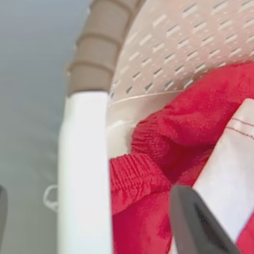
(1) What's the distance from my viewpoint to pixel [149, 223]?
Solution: It's about 169 millimeters away.
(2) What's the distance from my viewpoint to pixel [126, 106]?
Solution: It's about 188 millimeters away.
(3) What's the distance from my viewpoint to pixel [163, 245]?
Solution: It's about 166 millimeters away.
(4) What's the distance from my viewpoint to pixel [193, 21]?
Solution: It's about 159 millimeters away.
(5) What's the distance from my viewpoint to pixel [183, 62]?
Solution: It's about 182 millimeters away.
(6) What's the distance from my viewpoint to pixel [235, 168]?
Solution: It's about 173 millimeters away.
